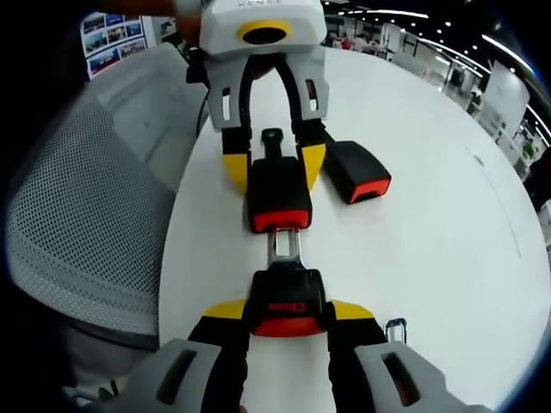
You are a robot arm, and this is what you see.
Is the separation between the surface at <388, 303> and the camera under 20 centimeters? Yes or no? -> Yes
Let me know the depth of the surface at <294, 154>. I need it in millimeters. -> Close to 216 millimeters.
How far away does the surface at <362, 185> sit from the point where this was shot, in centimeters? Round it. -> 15 centimeters.
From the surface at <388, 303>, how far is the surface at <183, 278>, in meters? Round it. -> Looks like 0.18 meters.
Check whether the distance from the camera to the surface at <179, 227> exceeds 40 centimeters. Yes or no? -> No
